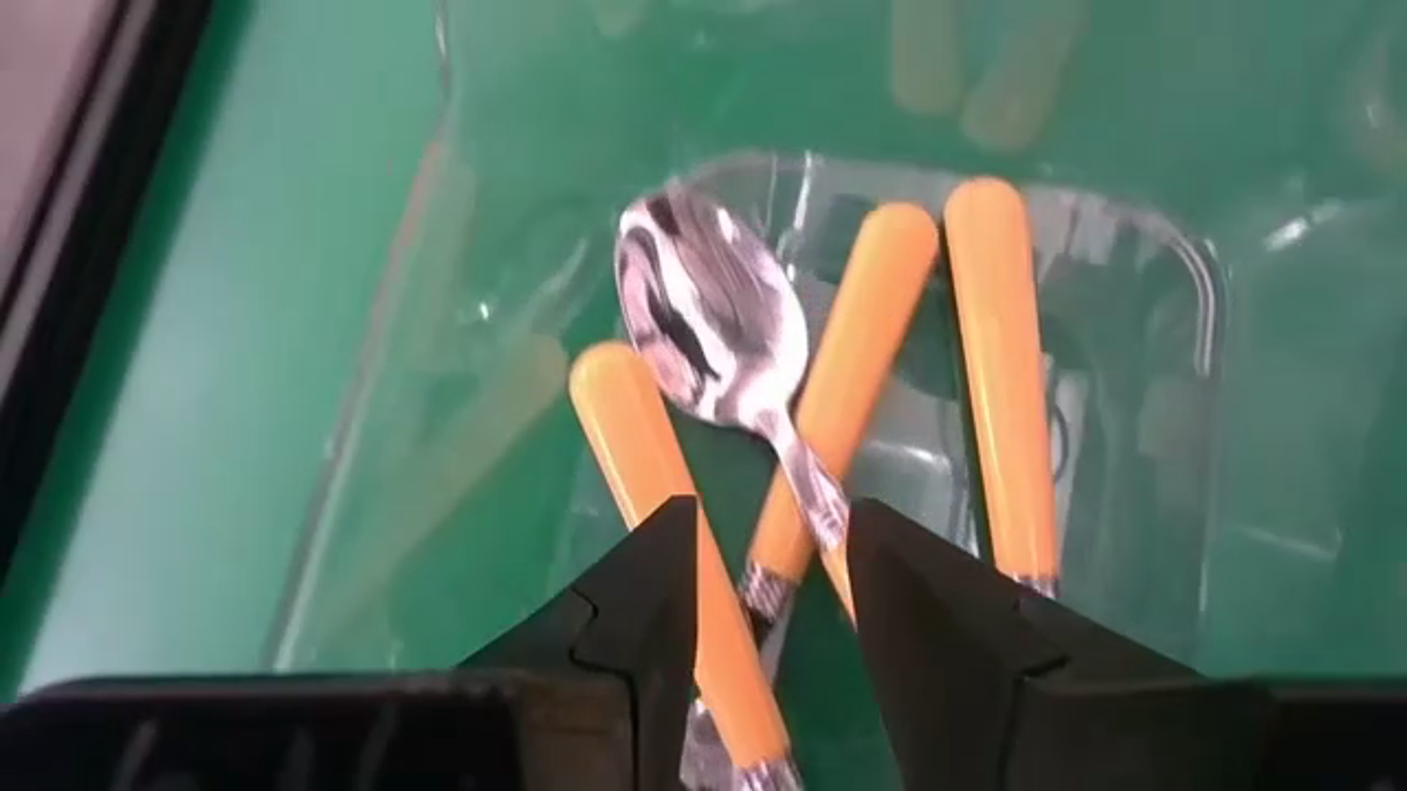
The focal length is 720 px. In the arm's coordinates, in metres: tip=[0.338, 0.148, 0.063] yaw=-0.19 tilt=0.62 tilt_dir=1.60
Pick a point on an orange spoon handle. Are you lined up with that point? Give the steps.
Orange spoon handle: pixel (983, 216)
Spot straight below the gripper: (793, 547)
Gap right in the image ~ 0.050 m
Gap up in the image ~ 0.079 m
Image right, in the arm's axes = (cos(yaw), sin(yaw)) = (cos(-0.19), sin(-0.19)) = (0.982, -0.189)
Image up, in the arm's axes = (-sin(yaw), cos(yaw)) = (0.189, 0.982)
Move = gap right * image right + gap up * image up = 0.050 * (0.982, -0.189) + 0.079 * (0.189, 0.982) = (0.064, 0.068) m
New position = tip + move = (0.338, 0.148) + (0.064, 0.068) = (0.402, 0.216) m
Distance to move = sqrt(0.064**2 + 0.068**2) = 0.093 m
Lined up (within 0.02 m)? 0.093 >= 0.02, so no
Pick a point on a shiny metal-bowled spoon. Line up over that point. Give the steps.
Shiny metal-bowled spoon: pixel (715, 321)
Spot straight below the gripper: (793, 547)
Gap right in the image ~ -0.016 m
Gap up in the image ~ 0.054 m
Image right, in the arm's axes = (cos(yaw), sin(yaw)) = (cos(-0.19), sin(-0.19)) = (0.982, -0.189)
Image up, in the arm's axes = (-sin(yaw), cos(yaw)) = (0.189, 0.982)
Move = gap right * image right + gap up * image up = -0.016 * (0.982, -0.189) + 0.054 * (0.189, 0.982) = (-0.006, 0.056) m
New position = tip + move = (0.338, 0.148) + (-0.006, 0.056) = (0.332, 0.204) m
Distance to move = sqrt((-0.006)**2 + 0.056**2) = 0.056 m
Lined up already (within 0.02 m)? 0.056 >= 0.02, so no
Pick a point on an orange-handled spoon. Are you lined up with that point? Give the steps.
Orange-handled spoon: pixel (618, 403)
Spot straight below the gripper: (793, 547)
Gap right in the image ~ -0.038 m
Gap up in the image ~ 0.032 m
Image right, in the arm's axes = (cos(yaw), sin(yaw)) = (cos(-0.19), sin(-0.19)) = (0.982, -0.189)
Image up, in the arm's axes = (-sin(yaw), cos(yaw)) = (0.189, 0.982)
Move = gap right * image right + gap up * image up = -0.038 * (0.982, -0.189) + 0.032 * (0.189, 0.982) = (-0.031, 0.039) m
New position = tip + move = (0.338, 0.148) + (-0.031, 0.039) = (0.307, 0.187) m
Distance to move = sqrt((-0.031)**2 + 0.039**2) = 0.050 m
Lined up (within 0.02 m)? 0.050 >= 0.02, so no
